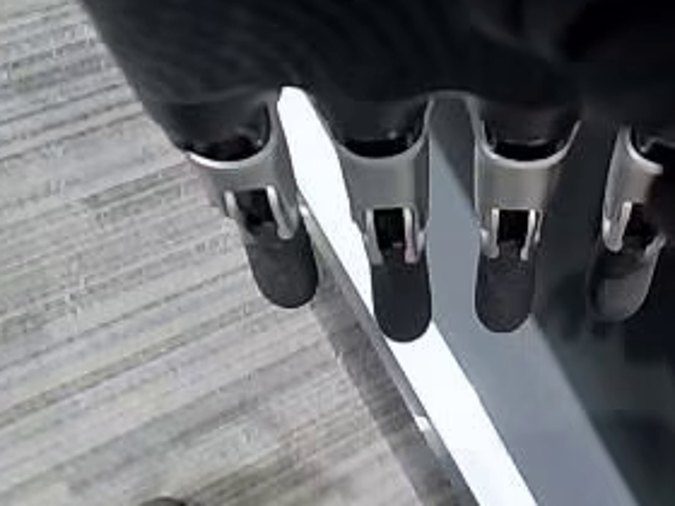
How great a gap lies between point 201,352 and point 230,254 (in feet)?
0.24

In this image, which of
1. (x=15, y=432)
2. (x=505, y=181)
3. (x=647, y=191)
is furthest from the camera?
(x=15, y=432)

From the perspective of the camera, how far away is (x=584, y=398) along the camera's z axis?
0.43m

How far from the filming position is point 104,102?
0.59 meters

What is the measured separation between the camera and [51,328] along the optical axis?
54.2 cm

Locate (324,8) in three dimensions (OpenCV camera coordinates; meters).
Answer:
(-0.001, -0.022, 0.078)

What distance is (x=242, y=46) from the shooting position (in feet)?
0.28

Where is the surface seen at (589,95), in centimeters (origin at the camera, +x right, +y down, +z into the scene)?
(2.2, -1.4, 6.9)

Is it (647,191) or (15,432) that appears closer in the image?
(647,191)

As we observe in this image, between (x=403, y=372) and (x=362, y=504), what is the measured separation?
15.1 centimetres

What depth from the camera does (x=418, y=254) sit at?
0.565 ft

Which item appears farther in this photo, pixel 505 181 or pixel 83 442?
pixel 83 442

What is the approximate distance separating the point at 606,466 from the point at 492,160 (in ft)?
1.09

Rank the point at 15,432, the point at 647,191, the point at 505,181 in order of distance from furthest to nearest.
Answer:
the point at 15,432 → the point at 505,181 → the point at 647,191

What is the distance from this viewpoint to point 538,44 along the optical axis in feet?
0.22

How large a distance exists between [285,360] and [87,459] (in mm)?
147

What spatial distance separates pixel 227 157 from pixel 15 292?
456 mm

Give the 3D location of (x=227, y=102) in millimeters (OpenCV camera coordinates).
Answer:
(-14, -19, 107)

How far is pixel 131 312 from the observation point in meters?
0.55

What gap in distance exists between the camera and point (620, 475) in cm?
41.5

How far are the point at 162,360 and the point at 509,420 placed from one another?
253mm

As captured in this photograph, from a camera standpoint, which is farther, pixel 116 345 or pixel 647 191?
pixel 116 345

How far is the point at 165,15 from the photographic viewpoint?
3.26 inches
